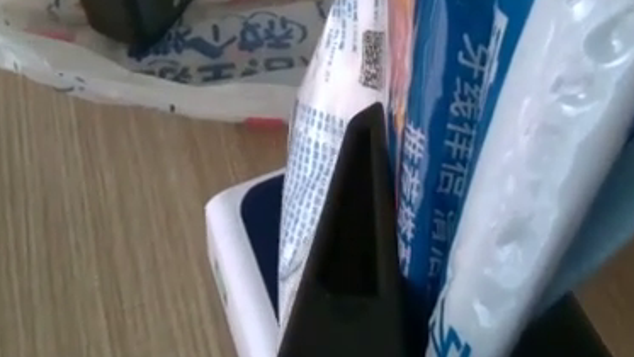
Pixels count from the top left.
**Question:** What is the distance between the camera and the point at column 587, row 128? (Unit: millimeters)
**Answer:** About 50 mm

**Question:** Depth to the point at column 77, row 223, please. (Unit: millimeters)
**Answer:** About 271 mm

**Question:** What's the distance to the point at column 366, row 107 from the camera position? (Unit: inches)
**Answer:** About 5 in

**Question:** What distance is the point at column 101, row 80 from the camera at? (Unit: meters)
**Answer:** About 0.25 m

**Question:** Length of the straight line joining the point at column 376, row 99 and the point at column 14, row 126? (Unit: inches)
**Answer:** About 10 in

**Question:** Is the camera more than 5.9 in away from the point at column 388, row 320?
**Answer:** No

